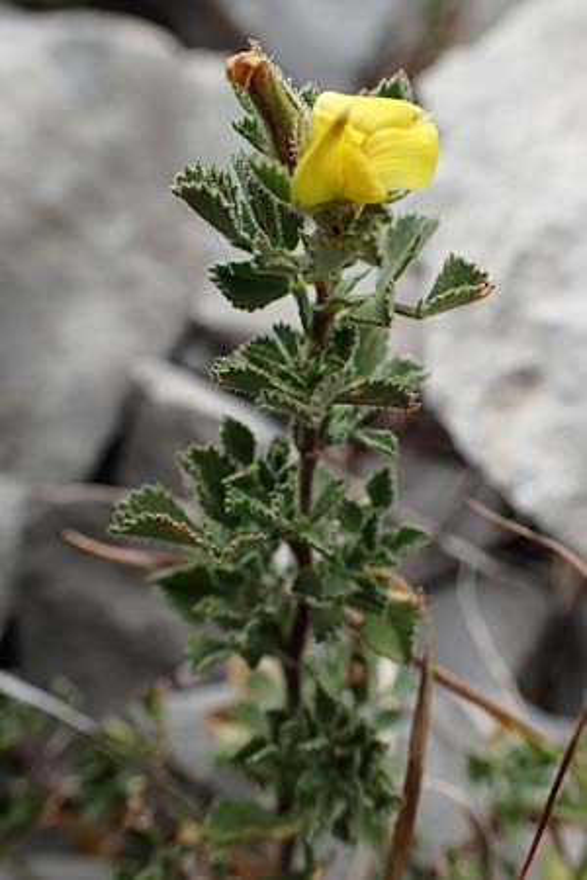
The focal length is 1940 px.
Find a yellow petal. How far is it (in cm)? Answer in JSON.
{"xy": [366, 112], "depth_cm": 18.1}
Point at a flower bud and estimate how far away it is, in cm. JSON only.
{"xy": [269, 100], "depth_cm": 18.8}
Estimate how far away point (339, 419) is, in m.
0.21
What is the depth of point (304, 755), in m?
0.23
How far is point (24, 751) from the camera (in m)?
0.33
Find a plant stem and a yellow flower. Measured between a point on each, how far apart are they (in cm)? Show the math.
Plant stem: at (302, 552), depth ≈ 21.8 cm
Yellow flower: at (364, 151), depth ≈ 18.1 cm
Difference in the image plane ≈ 4.0 cm
Depth difference = 21.8 - 18.1 = 3.7 cm
Straight-line distance = √(difference in the image plane² + depth difference²) = √(4.0² + 3.7²) = 5.4 cm
